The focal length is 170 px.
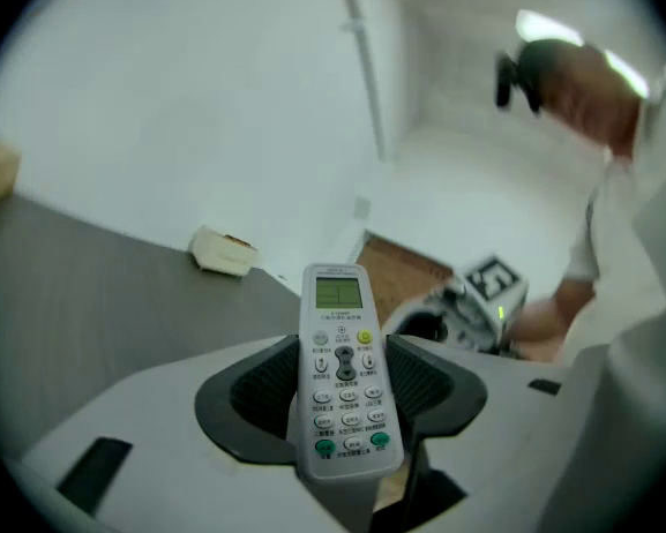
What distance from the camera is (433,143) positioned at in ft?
5.115

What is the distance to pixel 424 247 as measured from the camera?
58.82 inches

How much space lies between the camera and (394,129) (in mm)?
1280

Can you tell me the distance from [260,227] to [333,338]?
81.5 cm

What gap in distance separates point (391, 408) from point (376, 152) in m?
1.741

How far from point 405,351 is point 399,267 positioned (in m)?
1.713

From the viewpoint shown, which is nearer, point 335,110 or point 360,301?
point 360,301

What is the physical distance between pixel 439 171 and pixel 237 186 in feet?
6.224

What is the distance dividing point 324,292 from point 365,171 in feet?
5.017

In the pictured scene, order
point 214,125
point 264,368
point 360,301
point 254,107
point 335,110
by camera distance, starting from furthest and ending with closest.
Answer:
1. point 335,110
2. point 254,107
3. point 214,125
4. point 360,301
5. point 264,368

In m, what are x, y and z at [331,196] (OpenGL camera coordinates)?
(-0.010, 0.499, -1.177)

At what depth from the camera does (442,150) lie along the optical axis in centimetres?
151.6

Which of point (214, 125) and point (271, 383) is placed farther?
point (214, 125)

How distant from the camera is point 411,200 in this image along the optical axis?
1564mm

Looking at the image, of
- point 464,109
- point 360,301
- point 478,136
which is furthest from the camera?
point 478,136

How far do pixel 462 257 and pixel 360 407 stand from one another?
1.741 meters

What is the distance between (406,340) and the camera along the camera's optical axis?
10.2 centimetres

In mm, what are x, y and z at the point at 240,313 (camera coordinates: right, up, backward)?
(-245, -127, -430)

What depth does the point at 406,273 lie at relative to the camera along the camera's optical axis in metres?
1.653

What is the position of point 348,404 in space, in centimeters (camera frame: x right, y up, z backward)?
(0.8, -8.1, -8.8)

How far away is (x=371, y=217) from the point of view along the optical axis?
166.1 centimetres

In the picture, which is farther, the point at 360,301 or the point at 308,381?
the point at 360,301

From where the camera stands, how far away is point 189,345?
23.6 centimetres
